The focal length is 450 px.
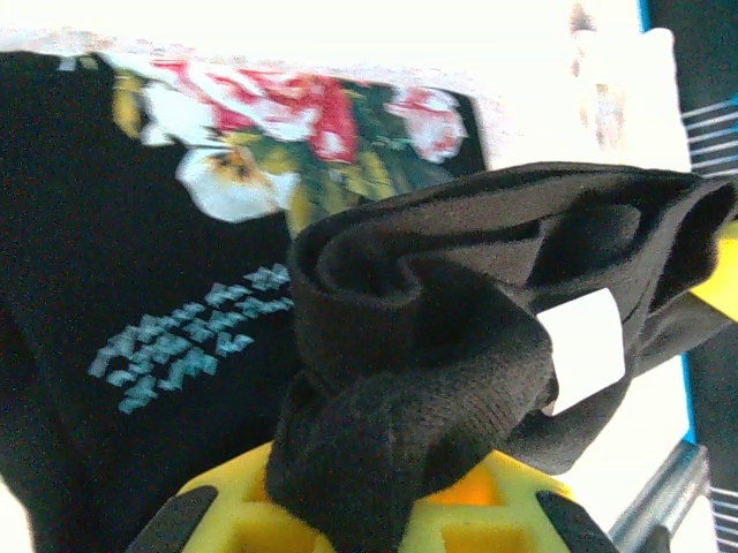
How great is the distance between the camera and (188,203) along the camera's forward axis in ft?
0.50

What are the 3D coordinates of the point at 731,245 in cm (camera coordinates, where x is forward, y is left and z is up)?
(16.0, -13.0, 1.1)

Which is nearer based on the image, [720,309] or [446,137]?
[720,309]

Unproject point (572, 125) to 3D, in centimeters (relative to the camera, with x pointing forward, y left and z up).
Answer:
(42.8, -19.6, 14.5)

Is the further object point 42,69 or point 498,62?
point 498,62

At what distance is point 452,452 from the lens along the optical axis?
0.206ft

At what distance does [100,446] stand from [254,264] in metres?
0.07

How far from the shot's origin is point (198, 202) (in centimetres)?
15.5

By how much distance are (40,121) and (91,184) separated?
2.1cm

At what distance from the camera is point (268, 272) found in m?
0.17

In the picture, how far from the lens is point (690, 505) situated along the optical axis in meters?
0.57

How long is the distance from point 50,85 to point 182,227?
54 millimetres

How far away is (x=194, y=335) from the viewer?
0.15 meters

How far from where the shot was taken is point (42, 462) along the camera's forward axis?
0.13m

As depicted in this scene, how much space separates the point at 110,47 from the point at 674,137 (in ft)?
1.89

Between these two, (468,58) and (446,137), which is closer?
(446,137)

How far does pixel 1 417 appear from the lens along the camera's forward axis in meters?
0.12

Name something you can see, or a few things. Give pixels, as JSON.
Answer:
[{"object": "white tag", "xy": [581, 349]}]
